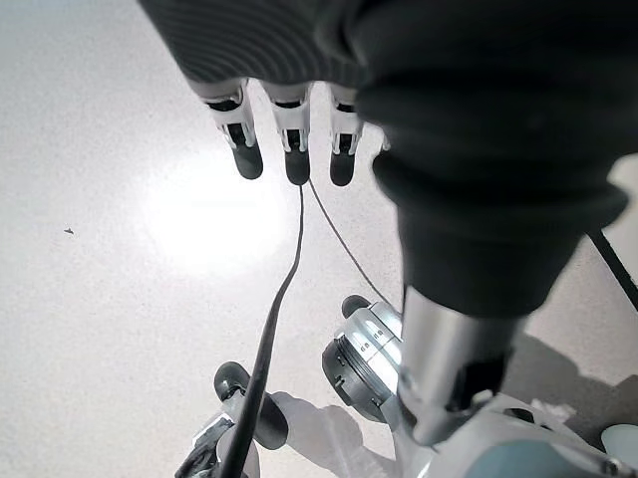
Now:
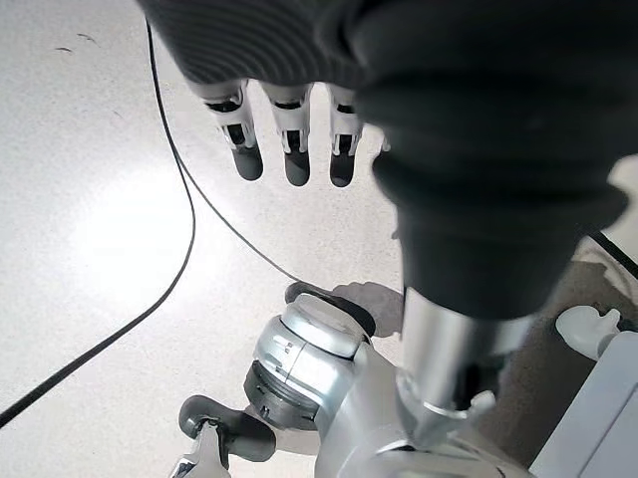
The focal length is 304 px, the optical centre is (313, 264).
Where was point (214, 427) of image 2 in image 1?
[243, 397]
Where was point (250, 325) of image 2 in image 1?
[302, 318]
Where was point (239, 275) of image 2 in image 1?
[308, 269]
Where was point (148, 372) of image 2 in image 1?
[200, 326]
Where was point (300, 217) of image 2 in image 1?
[380, 237]
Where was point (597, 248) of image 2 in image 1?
out of view
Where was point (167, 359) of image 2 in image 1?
[221, 321]
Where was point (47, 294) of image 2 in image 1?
[147, 229]
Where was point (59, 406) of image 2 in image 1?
[118, 327]
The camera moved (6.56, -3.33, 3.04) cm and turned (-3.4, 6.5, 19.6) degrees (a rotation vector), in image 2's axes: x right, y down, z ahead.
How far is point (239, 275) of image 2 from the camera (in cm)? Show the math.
Match in image 1: (308, 269)
Lens distortion: small
Corrected for the turn = (308, 269) rotated by (3.4, -6.5, -19.6) degrees = (273, 259)
Shift in x = 273 - 239 = 34 px
Pixels from centre = 273 - 313 = -40 px
Depth = (focal length × move right - pixels from centre × move ahead) / shift = (304 × 6.56 - (-40) × 3.04) / 34 = (1994.24 - (-121.6)) / 34 = 2115.84 / 34 = 62.2 cm
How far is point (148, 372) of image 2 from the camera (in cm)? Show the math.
Match in image 1: (200, 326)
Lens distortion: small
Corrected for the turn = (200, 326) rotated by (3.4, -6.5, -19.6) degrees = (187, 351)
Shift in x = 187 - 148 = 39 px
Pixels from centre = 187 - 313 = -126 px
Depth = (focal length × move right - pixels from centre × move ahead) / shift = (304 × 6.56 - (-126) × 3.04) / 39 = (1994.24 - (-383.04)) / 39 = 2377.28 / 39 = 61.0 cm
